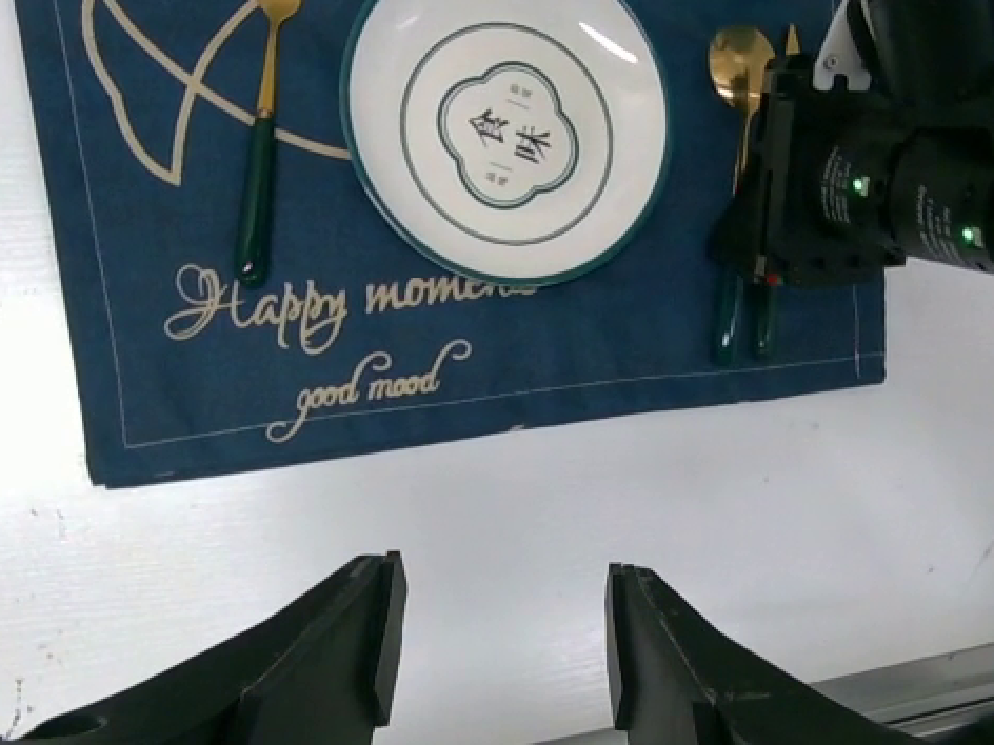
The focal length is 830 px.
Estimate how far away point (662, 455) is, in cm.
49.2
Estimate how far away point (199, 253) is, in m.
0.413
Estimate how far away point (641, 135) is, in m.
0.462
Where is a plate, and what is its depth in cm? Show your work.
Position in the image: (506, 110)
Edge pixels: (346, 130), (666, 130)
Size in the image = 666 - 346 = 320 px
Actual size: about 17.6 cm
Distance = focal length * actual size / size in the image = 830 * 17.6 / 320 = 45.7 cm
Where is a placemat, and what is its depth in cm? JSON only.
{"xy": [367, 348], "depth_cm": 43.8}
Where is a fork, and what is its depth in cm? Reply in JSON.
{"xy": [276, 7], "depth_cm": 41.1}
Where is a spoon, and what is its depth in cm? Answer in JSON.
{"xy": [740, 57], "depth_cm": 47.6}
